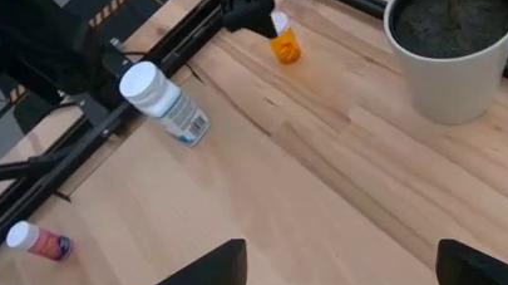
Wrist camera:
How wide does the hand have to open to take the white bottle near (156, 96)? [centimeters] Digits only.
3.6
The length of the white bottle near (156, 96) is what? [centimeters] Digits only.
9.1
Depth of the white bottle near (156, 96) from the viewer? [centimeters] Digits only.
36.6
